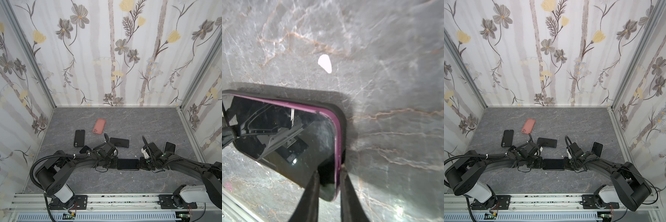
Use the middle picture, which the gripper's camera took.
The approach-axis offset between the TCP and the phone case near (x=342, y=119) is 13 mm.
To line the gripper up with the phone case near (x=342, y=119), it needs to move 10 mm right.
